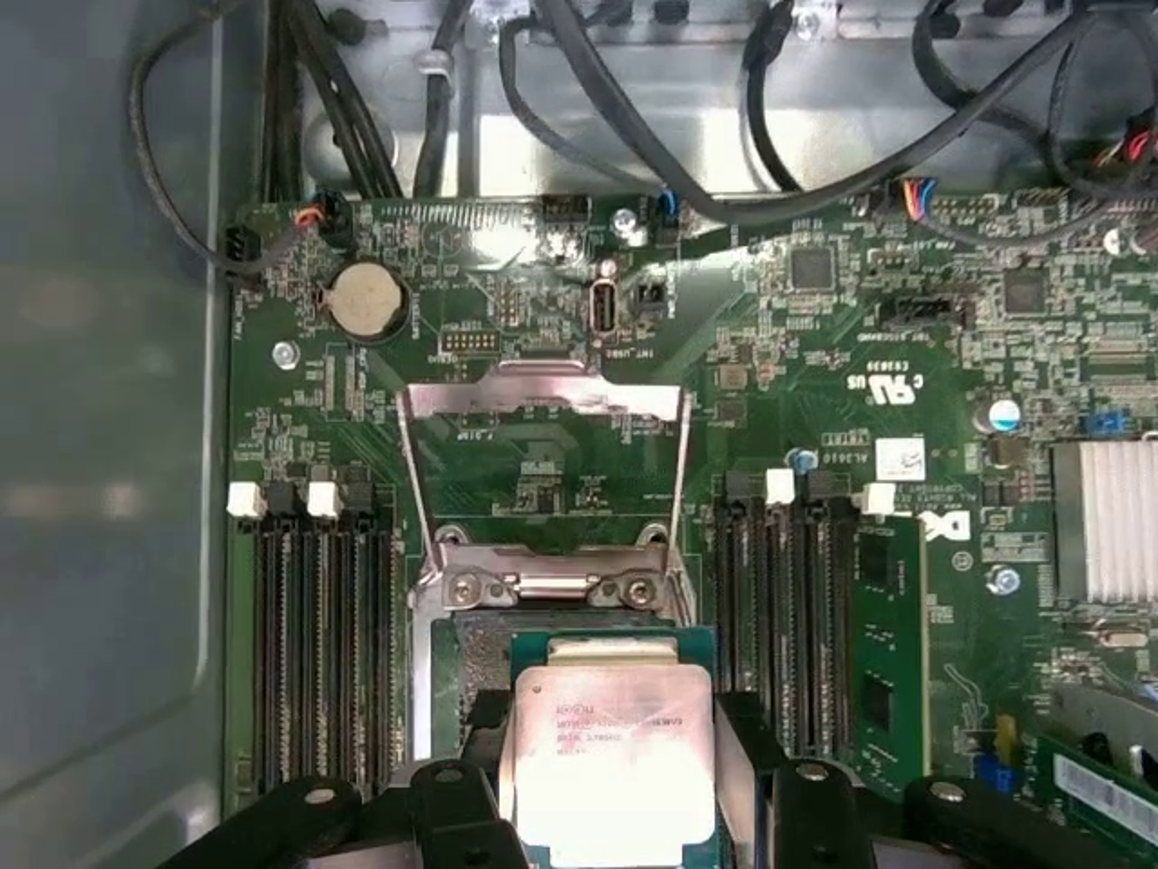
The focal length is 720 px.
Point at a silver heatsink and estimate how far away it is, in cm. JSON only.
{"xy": [1104, 478], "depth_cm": 18.2}
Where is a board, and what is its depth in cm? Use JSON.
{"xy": [845, 343], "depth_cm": 19.6}
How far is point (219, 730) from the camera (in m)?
0.19
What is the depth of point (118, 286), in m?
0.16
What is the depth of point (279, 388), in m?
0.20
